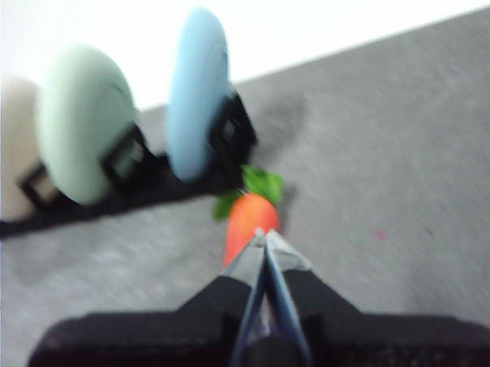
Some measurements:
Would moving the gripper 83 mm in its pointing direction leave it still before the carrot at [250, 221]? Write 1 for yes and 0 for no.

1

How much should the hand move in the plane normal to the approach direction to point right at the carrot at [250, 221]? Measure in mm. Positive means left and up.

(13, -84)

